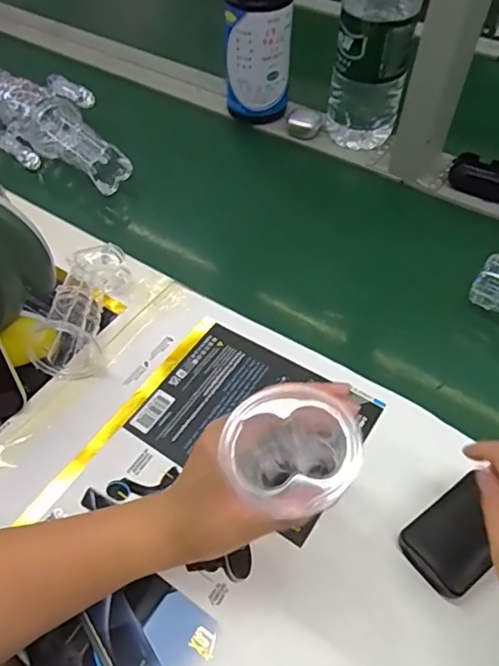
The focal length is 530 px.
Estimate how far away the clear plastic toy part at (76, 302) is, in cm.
51.4
